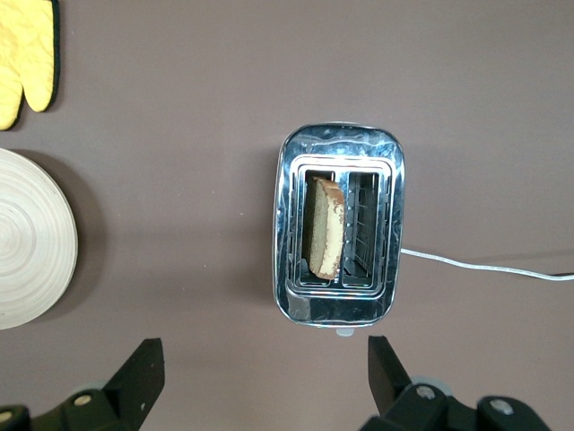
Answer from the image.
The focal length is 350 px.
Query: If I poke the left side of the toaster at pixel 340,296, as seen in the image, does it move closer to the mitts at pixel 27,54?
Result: no
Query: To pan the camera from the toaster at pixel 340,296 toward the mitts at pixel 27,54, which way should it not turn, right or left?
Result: right
